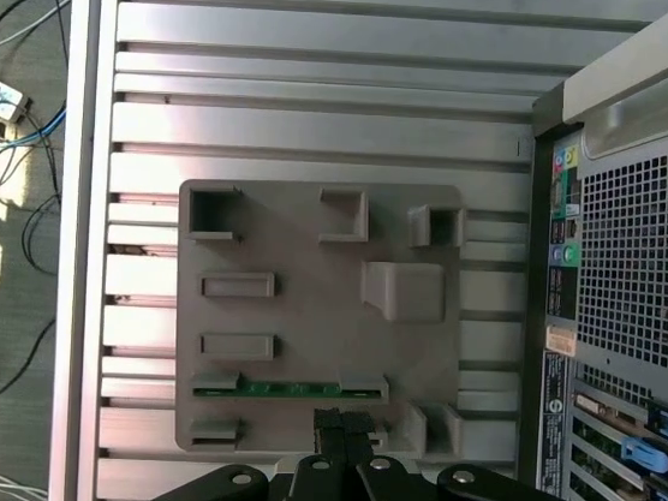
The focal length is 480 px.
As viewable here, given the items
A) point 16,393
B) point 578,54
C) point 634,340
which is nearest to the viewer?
point 634,340

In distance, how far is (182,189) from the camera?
34.1 cm

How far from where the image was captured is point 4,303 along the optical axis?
1.148m

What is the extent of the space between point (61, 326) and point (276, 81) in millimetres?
254

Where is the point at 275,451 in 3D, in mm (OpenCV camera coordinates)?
(-45, 154, 363)

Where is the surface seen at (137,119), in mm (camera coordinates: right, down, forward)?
(-154, -102, 364)

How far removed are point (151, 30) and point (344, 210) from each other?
0.208m

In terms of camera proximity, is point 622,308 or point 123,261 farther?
point 123,261

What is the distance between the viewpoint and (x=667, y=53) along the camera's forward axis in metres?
0.236

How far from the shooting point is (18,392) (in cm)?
114.9

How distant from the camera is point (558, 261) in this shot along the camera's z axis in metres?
0.355

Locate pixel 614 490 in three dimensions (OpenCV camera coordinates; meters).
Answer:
(0.178, 0.153, 0.308)

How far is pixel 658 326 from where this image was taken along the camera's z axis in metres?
0.258

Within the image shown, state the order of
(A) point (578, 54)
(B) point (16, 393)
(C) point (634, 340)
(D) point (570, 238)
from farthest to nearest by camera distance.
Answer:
1. (B) point (16, 393)
2. (A) point (578, 54)
3. (D) point (570, 238)
4. (C) point (634, 340)

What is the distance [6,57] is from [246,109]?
3.807ft

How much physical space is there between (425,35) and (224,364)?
0.302m

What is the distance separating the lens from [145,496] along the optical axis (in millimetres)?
361

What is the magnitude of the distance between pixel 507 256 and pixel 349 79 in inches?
7.39

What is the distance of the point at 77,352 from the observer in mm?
361

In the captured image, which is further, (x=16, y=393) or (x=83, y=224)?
(x=16, y=393)

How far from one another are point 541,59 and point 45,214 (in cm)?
118.5

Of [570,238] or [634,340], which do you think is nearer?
[634,340]

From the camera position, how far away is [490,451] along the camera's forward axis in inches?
15.02
